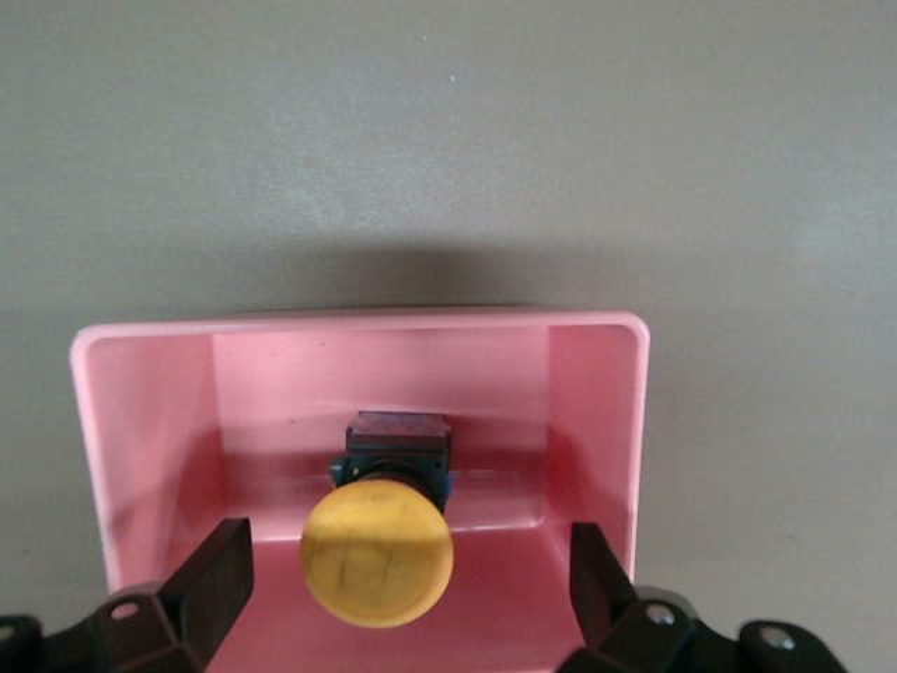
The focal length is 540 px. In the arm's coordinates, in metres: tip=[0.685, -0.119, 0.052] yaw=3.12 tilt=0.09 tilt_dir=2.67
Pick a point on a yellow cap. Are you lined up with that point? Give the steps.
Yellow cap: at (379, 554)
Where the gripper would land: (416, 536)
Error right in the image: about -0.009 m
Error up in the image: about 0.012 m (measured in the arm's xy plane; from this camera angle, the point appears below the landing spot)
Image right, in the arm's axes = (cos(yaw), sin(yaw)) = (cos(3.12), sin(3.12)) = (-1.000, 0.022)
Image up, in the arm's axes = (-sin(yaw), cos(yaw)) = (-0.022, -1.000)
Move = error right * image right + error up * image up = -0.009 * (-1.000, 0.022) + 0.012 * (-0.022, -1.000) = (0.009, -0.012) m
Goal = tip + move = (0.685, -0.119) + (0.009, -0.012) = (0.694, -0.131) m
Length of the move = sqrt(0.009^2 + (-0.012)^2) = 0.015 m
Lined up (within 0.02 m)? 0.015 < 0.02, so yes
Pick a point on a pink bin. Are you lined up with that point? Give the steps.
Pink bin: at (216, 419)
Where the gripper would land: (416, 536)
Error right in the image: about -0.072 m
Error up in the image: about 0.024 m
Image right, in the arm's axes = (cos(yaw), sin(yaw)) = (cos(3.12), sin(3.12)) = (-1.000, 0.022)
Image up, in the arm's axes = (-sin(yaw), cos(yaw)) = (-0.022, -1.000)
Move = error right * image right + error up * image up = -0.072 * (-1.000, 0.022) + 0.024 * (-0.022, -1.000) = (0.071, -0.026) m
Goal = tip + move = (0.685, -0.119) + (0.071, -0.026) = (0.756, -0.145) m
Length of the move = sqrt(0.071^2 + (-0.026)^2) = 0.076 m
Lined up (within 0.02 m)? 0.076 >= 0.02, so no
